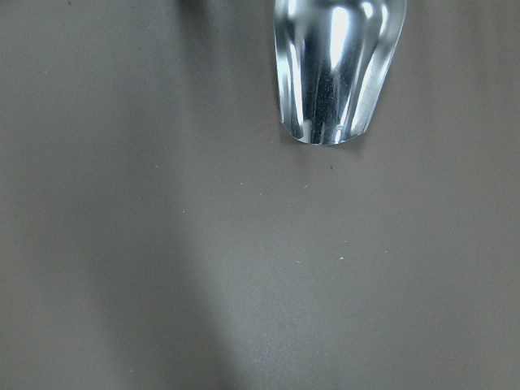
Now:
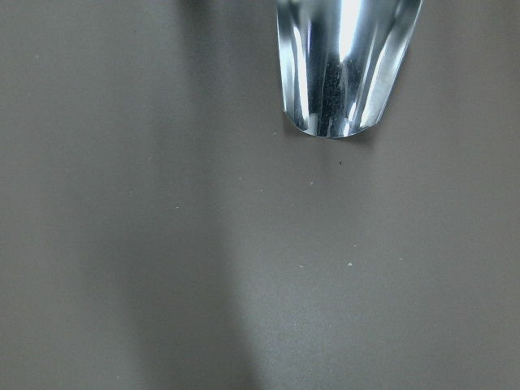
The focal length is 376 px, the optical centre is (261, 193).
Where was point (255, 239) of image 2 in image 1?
[255, 238]
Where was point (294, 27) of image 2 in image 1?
[290, 42]
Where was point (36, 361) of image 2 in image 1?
[50, 359]
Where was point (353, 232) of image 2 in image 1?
[344, 230]
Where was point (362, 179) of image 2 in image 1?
[351, 182]
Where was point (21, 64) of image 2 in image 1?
[31, 78]
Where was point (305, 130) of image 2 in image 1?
[300, 138]
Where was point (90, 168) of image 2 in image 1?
[100, 176]
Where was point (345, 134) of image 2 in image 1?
[336, 141]
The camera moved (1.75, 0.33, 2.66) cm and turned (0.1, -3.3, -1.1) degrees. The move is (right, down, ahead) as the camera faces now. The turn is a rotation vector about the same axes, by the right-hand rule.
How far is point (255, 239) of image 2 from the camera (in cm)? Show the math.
Match in image 1: (255, 238)
Lens distortion: small
Corrected for the turn = (255, 238) rotated by (-0.1, 3.3, 1.1) degrees = (276, 239)
Parallax in x = 276 - 255 = 21 px
Pixels from centre = 276 - 261 = 15 px
Depth = (focal length · move right - pixels from centre · move ahead) / parallax = (376 · 1.75 - 15 · 2.66) / 21 = (658 - 39.9) / 21 = 618.1 / 21 = 29.4 cm
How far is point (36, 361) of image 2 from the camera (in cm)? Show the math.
Match in image 1: (50, 359)
Lens distortion: small
Corrected for the turn = (50, 359) rotated by (-0.1, 3.3, 1.1) degrees = (74, 351)
Parallax in x = 74 - 36 = 38 px
Pixels from centre = 74 - 261 = -187 px
Depth = (focal length · move right - pixels from centre · move ahead) / parallax = (376 · 1.75 - (-187) · 2.66) / 38 = (658 - (-497.42)) / 38 = 1155.42 / 38 = 30.4 cm
